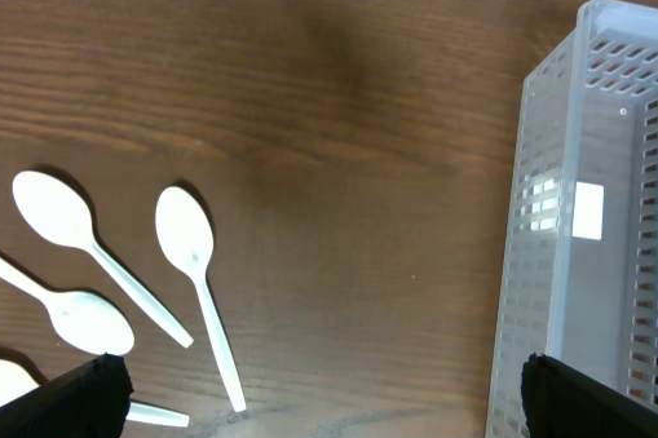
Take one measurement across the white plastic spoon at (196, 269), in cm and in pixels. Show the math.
Physical size ≈ 17.0 cm
Edges: (169, 187), (242, 408)
Size in the image = sqrt((242 - 169)^2 + (408 - 187)^2) = 233 px
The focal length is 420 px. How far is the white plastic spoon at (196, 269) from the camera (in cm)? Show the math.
Distance from the camera = focal length * physical size / size in the image = 420 * 17.0 / 233 = 30.6 cm
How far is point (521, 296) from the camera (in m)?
0.29
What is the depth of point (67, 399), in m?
0.07
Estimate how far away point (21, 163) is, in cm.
30.6
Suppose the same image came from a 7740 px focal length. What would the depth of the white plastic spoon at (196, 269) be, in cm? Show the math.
Distance from the camera = focal length * physical size / size in the image = 7740 * 17.0 / 233 = 564.7 cm
